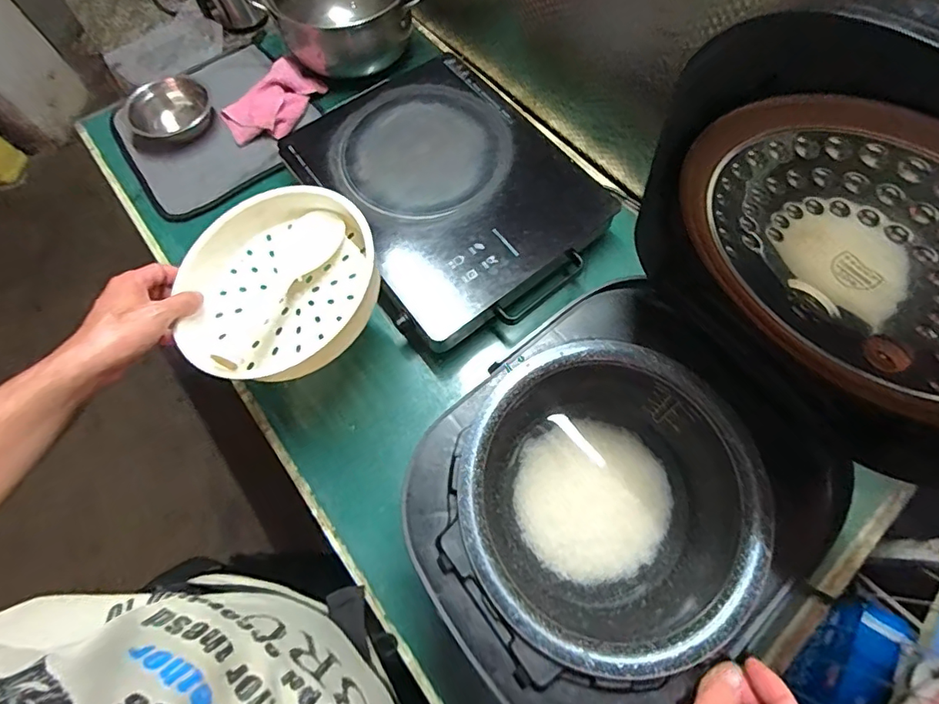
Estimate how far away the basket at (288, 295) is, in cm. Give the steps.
Edges: (172, 287), (380, 286)
Actual size ~ 21.9 cm
Apparent size = sqrt((380 - 172)**2 + (287 - 286)**2) = 208 px
Focal length ~ 510 px
Depth = focal length * actual size / apparent size = 510 * 21.9 / 208 = 53.7 cm
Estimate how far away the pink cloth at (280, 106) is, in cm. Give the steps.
Edges: (236, 143), (310, 75)
Actual size ~ 16.2 cm
Apparent size = sqrt((310 - 236)**2 + (143 - 75)**2) = 100 px
Depth = focal length * actual size / apparent size = 510 * 16.2 / 100 = 82.6 cm
